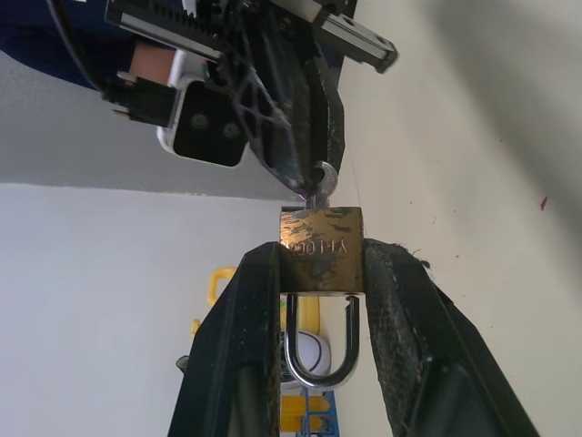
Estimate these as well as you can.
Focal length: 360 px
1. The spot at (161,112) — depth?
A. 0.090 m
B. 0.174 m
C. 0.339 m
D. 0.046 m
B. 0.174 m
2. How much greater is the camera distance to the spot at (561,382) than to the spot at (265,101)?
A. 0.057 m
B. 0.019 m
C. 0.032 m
A. 0.057 m
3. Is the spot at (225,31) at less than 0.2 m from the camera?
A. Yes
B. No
A. Yes
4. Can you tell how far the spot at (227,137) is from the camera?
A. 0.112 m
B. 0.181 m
B. 0.181 m
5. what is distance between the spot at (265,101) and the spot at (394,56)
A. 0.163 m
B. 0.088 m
B. 0.088 m
